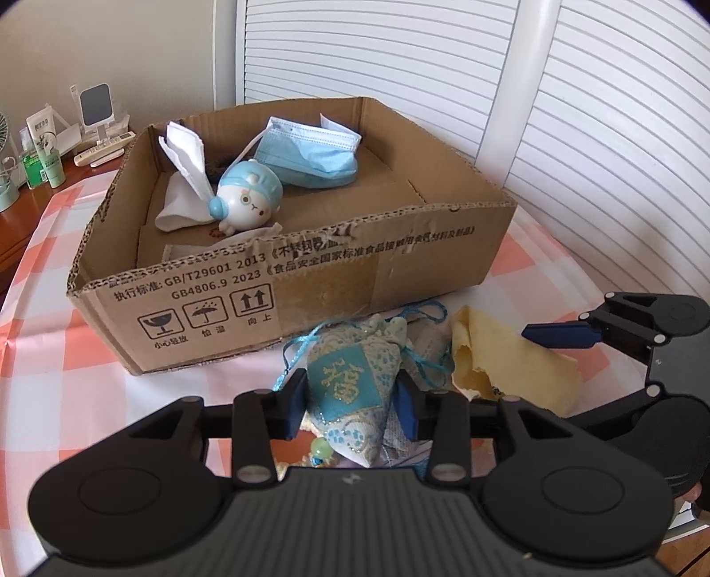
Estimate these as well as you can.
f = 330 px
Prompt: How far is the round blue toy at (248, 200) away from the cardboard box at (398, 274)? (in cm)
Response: 11.0 centimeters.

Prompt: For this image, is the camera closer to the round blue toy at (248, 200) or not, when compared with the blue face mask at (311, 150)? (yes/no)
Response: Yes.

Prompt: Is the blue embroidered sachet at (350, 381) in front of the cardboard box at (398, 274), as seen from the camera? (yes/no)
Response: Yes.

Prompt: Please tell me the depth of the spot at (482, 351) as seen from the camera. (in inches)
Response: 7.4 inches.

